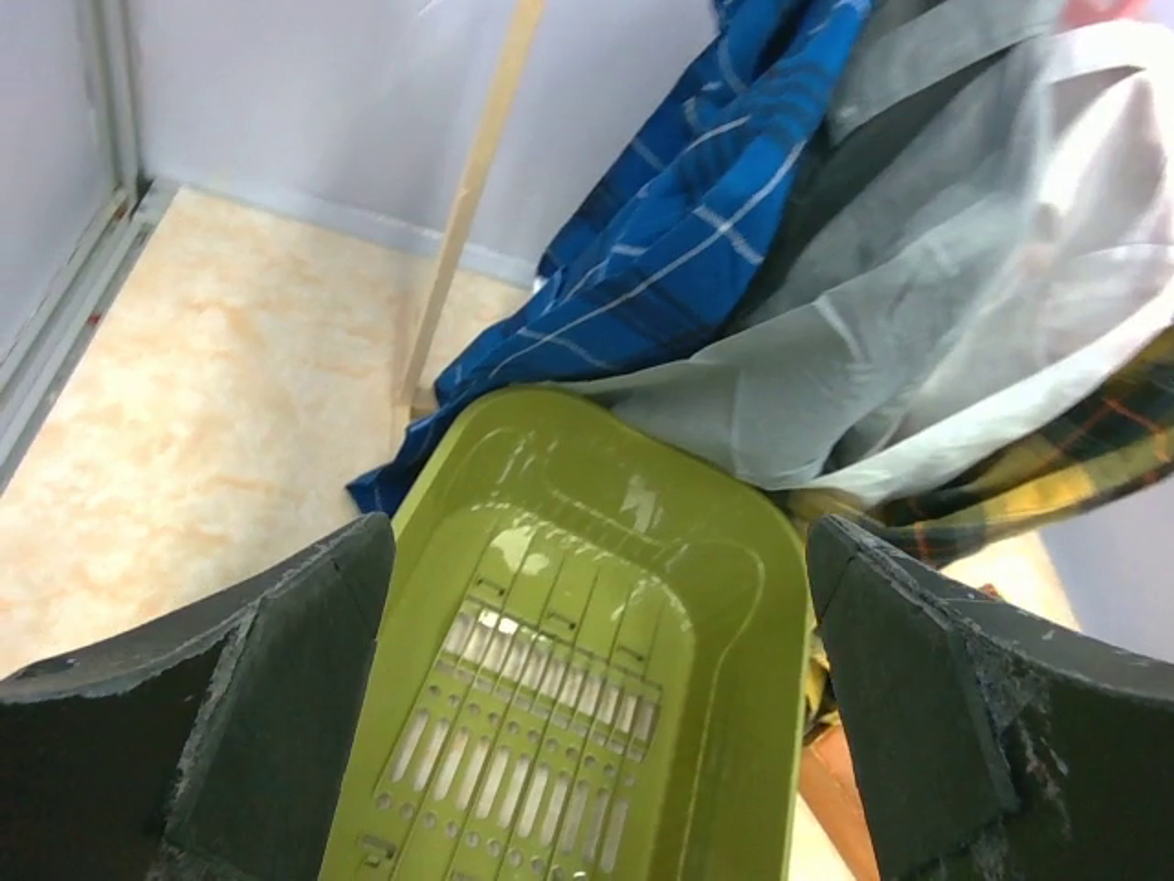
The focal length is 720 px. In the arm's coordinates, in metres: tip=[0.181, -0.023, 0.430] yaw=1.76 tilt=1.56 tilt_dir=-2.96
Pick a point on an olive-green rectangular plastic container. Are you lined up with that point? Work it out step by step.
Olive-green rectangular plastic container: at (584, 702)
Going straight down, the gripper lands at: (359, 857)
Error right in the image ≈ 0.146 m
Error up in the image ≈ 0.116 m
Image right, in the arm's axes = (cos(yaw), sin(yaw)) = (cos(1.76), sin(1.76)) = (-0.188, 0.982)
Image up, in the arm's axes = (-sin(yaw), cos(yaw)) = (-0.982, -0.188)
Move = error right * image right + error up * image up = 0.146 * (-0.188, 0.982) + 0.116 * (-0.982, -0.188) = (-0.141, 0.122) m
Goal = tip + move = (0.181, -0.023) + (-0.141, 0.122) = (0.040, 0.099) m
Distance to move = sqrt((-0.141)^2 + 0.122^2) = 0.186 m
Lined up (within 0.02 m)? 0.186 >= 0.02, so no
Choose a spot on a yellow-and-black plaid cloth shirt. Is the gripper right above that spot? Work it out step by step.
Yellow-and-black plaid cloth shirt: at (1103, 450)
Going straight down, the gripper lands at: (359, 857)
Error right in the image ≈ 0.331 m
Error up in the image ≈ 0.172 m
Image right, in the arm's axes = (cos(yaw), sin(yaw)) = (cos(1.76), sin(1.76)) = (-0.188, 0.982)
Image up, in the arm's axes = (-sin(yaw), cos(yaw)) = (-0.982, -0.188)
Move = error right * image right + error up * image up = 0.331 * (-0.188, 0.982) + 0.172 * (-0.982, -0.188) = (-0.231, 0.293) m
Goal = tip + move = (0.181, -0.023) + (-0.231, 0.293) = (-0.050, 0.270) m
Distance to move = sqrt((-0.231)^2 + 0.293^2) = 0.373 m
Lined up (within 0.02 m)? 0.373 >= 0.02, so no
